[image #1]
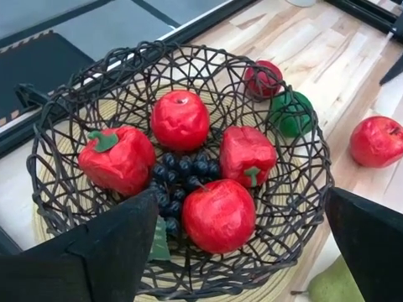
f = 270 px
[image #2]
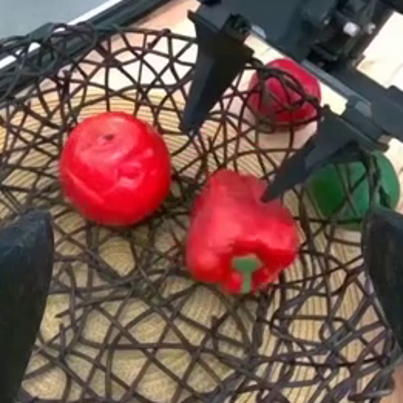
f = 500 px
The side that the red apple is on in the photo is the left.
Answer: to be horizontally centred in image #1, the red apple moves left.
